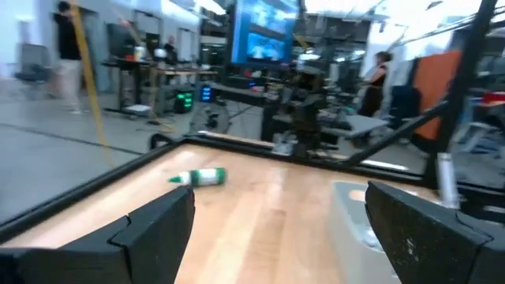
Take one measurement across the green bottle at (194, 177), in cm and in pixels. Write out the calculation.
Actual size ~ 11.9 cm
Edge pixels: (169, 180), (225, 175)
Size in pixels = sqrt((225 - 169)**2 + (180 - 175)**2) = 56 px
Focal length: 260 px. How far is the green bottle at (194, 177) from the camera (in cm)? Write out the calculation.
Depth = focal length * actual size / size in pixels = 260 * 11.9 / 56 = 55.2 cm
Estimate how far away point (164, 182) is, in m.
0.548
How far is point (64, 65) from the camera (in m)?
4.237
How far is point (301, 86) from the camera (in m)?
0.584
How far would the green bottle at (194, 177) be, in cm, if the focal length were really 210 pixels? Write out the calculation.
Depth = focal length * actual size / size in pixels = 210 * 11.9 / 56 = 44.6 cm
